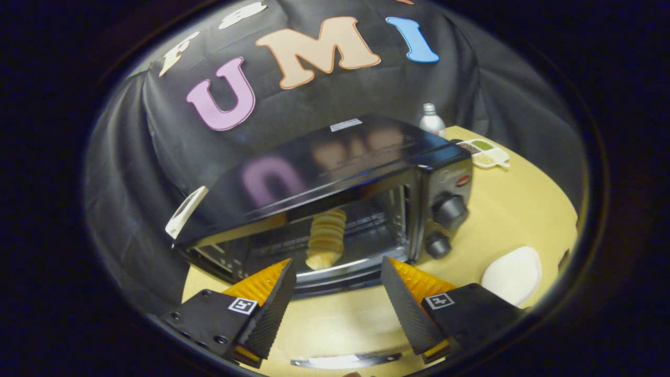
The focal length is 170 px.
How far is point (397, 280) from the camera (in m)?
0.10
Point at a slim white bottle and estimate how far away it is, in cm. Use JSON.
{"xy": [431, 121], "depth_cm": 29.9}
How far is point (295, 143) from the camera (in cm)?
25.0
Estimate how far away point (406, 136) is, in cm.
15.0
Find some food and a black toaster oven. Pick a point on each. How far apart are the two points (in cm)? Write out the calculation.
Food: pixel (326, 239), depth ≈ 20.3 cm
Black toaster oven: pixel (324, 173), depth ≈ 13.5 cm
Offset in the image plane ≈ 8.2 cm
Depth offset = 20.3 − 13.5 = 6.8 cm
Distance = √(offset in the image plane² + depth offset²) = √(8.2² + 6.8²) = 10.7 cm
